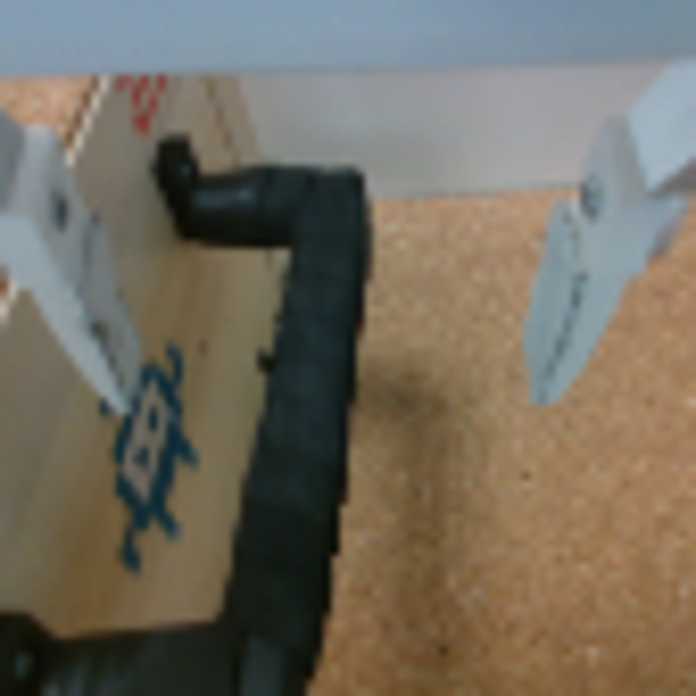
Operator: Check whether the camera can see a blue-printed cardboard box.
Robot: yep
Operator: How much distance separates the camera from the surface at <120, 153> (millimetres)? Digits only.
Robot: 309
